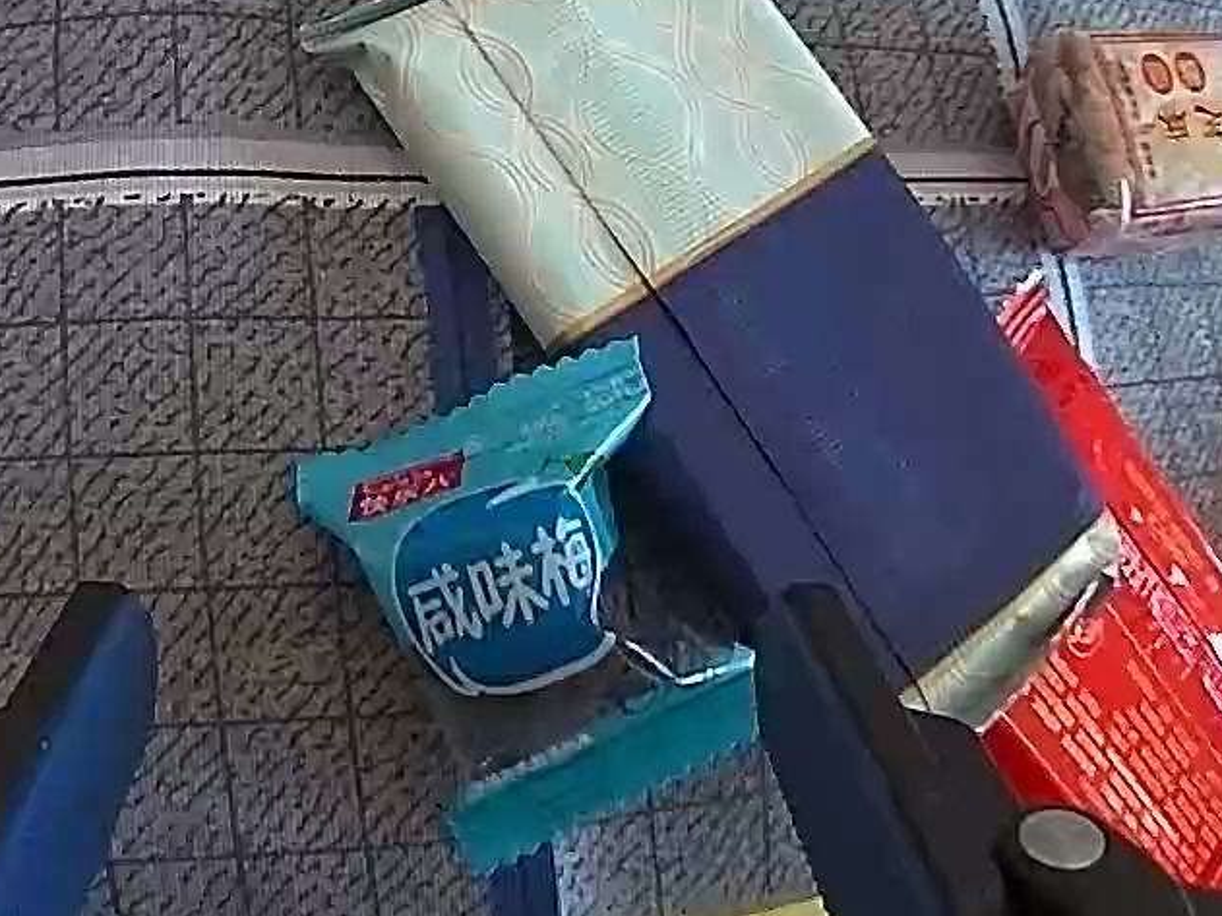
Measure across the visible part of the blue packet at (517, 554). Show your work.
Physical size: about 3.4 cm
Edges: (460, 404), (566, 679)
Size in the image = sqrt((566 - 460)^2 + (679 - 404)^2) = 295 px
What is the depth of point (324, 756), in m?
0.137
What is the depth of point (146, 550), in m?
0.138
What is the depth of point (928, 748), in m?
0.084
